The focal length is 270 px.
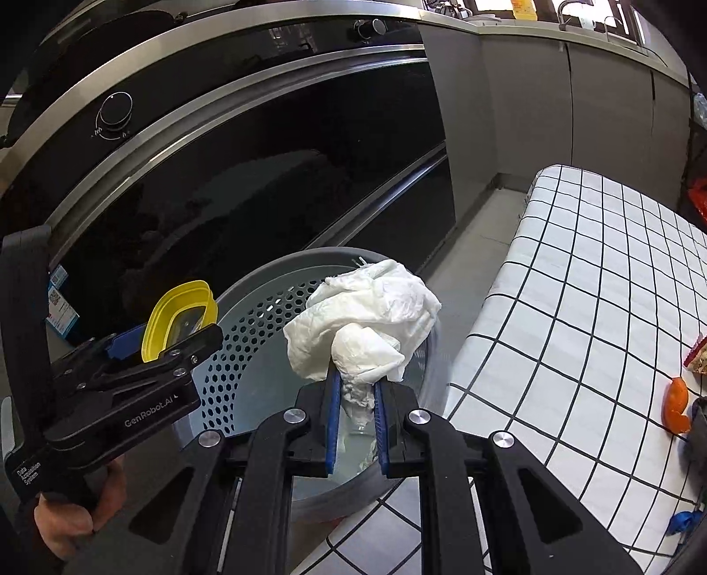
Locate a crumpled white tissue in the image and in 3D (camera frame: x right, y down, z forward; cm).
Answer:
[367, 319], at (0.5, 0.7, 11.6)

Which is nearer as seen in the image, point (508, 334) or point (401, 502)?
point (401, 502)

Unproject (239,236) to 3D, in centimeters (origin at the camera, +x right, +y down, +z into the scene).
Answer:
(-16.4, -9.2, 35.3)

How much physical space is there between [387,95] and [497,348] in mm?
518

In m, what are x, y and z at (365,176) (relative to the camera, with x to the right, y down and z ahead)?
(0.020, -0.240, 0.480)

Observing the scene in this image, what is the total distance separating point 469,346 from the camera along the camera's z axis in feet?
0.64

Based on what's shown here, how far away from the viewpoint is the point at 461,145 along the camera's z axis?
0.70 m

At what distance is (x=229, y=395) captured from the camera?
292 mm

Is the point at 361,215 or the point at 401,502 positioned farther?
the point at 361,215

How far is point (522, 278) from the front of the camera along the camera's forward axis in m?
0.22

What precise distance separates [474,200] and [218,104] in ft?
3.00

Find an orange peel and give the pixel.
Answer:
(676, 405)

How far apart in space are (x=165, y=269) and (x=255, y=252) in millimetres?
139

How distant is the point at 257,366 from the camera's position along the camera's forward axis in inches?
13.37

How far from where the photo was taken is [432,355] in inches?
6.89

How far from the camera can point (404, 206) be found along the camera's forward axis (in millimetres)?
601

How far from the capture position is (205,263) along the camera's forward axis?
0.33 metres

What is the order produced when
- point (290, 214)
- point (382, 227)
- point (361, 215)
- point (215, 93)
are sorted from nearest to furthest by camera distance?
point (215, 93) → point (290, 214) → point (361, 215) → point (382, 227)

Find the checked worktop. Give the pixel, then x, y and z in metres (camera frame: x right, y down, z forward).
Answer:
[575,288], at (0.204, -0.013, 0.191)

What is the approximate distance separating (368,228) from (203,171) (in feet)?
1.14
